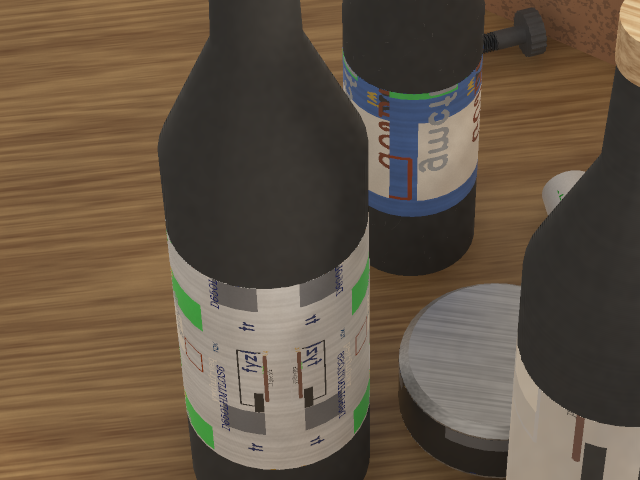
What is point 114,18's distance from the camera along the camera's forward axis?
3.521ft

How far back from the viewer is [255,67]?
696 mm

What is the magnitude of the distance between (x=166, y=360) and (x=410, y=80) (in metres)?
0.17

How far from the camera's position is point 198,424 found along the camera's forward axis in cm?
83.3

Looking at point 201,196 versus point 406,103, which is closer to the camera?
point 201,196

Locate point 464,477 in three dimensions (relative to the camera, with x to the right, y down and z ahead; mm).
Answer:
(61, 100, 872)

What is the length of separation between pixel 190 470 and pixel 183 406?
0.113ft

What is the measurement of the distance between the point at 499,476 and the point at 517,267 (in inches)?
4.82

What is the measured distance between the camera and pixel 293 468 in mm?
829

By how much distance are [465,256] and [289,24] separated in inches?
11.35

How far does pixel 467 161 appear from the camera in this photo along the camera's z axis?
0.91m

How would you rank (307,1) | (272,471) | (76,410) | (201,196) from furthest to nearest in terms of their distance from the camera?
(307,1) > (76,410) > (272,471) > (201,196)

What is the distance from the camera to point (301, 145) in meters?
0.71

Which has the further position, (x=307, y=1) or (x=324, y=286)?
(x=307, y=1)

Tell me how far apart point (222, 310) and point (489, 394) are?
0.486 ft

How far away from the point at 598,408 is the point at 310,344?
0.13 meters

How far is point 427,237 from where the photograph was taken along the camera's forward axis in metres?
0.93

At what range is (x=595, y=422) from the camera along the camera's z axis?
2.309ft

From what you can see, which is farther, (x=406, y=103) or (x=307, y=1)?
(x=307, y=1)

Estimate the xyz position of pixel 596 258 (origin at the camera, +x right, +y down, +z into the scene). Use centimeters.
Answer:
(8.9, 0.6, 66.7)

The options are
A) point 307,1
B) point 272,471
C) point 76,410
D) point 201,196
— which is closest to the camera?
point 201,196

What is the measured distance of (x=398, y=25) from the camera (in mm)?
842

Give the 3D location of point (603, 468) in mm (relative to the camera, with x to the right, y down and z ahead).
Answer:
(99, 80, 721)
